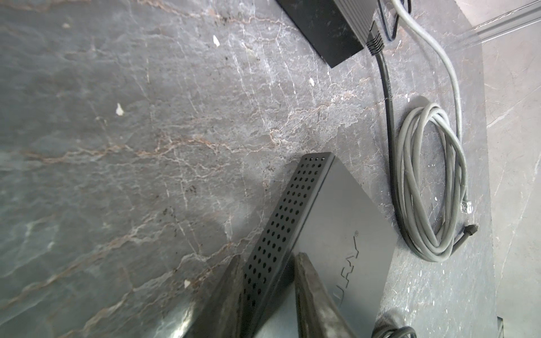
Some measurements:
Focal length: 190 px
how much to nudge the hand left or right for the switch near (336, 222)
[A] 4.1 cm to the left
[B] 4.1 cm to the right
B
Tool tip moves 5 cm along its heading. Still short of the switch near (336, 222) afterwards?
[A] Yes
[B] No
B
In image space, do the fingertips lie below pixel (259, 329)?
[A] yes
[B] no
B
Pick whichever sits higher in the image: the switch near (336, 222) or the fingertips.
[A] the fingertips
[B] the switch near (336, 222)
B
